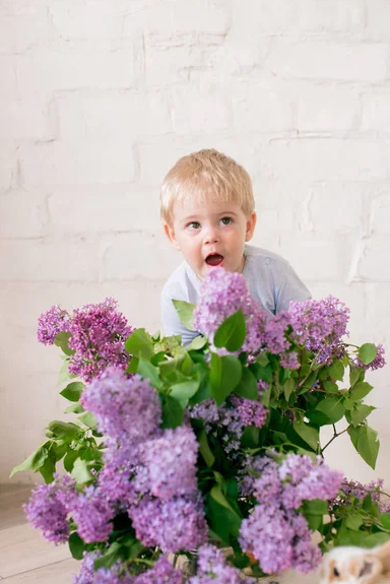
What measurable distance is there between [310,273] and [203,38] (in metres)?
0.53

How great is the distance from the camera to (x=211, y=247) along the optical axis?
1081 millimetres

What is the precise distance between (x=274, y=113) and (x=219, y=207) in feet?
1.57

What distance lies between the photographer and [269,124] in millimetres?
1499

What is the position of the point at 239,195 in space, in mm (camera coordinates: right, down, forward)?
(69, -150, 1131)

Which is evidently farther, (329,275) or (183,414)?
(329,275)

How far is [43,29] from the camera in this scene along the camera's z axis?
4.98ft

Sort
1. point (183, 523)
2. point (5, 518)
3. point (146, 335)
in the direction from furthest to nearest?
point (5, 518) > point (146, 335) > point (183, 523)

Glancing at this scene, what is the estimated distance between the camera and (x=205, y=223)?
1097mm

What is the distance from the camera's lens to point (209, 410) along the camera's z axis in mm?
615

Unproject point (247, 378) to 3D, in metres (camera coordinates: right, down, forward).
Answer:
(0.04, 0.07, 0.61)

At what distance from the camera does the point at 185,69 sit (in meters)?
1.50

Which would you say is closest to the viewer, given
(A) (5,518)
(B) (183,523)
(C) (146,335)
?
(B) (183,523)

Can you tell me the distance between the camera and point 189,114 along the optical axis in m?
1.51

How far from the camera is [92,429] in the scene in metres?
0.74

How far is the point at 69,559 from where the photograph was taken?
1.08 metres

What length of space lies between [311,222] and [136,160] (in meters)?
0.39

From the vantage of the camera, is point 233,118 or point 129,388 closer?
point 129,388

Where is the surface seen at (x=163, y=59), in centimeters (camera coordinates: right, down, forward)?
(-7, -48, 150)

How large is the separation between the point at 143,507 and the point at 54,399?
1.09 m

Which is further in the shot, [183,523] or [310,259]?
[310,259]

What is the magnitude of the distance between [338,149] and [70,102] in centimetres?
57

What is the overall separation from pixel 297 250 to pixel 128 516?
985 mm
